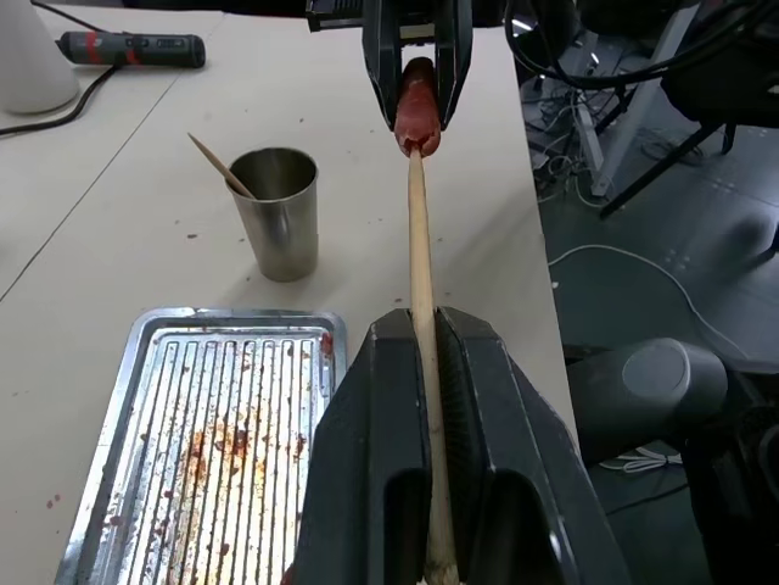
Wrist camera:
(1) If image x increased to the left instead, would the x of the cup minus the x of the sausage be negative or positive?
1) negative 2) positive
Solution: 2
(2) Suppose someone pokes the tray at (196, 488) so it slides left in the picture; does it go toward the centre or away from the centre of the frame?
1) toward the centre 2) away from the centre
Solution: 2
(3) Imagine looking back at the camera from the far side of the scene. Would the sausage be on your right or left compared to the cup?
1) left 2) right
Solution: 1
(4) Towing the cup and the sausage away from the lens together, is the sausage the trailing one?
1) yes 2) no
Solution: 1
